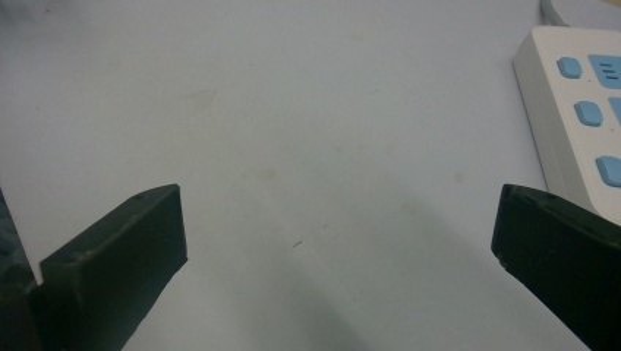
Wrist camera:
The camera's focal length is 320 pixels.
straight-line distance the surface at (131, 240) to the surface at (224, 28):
27.0 cm
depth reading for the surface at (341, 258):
17.6 cm
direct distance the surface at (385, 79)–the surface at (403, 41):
5.3 cm
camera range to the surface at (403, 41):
27.8 cm
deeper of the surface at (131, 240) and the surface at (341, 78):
The surface at (341, 78)
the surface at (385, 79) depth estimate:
25.2 cm
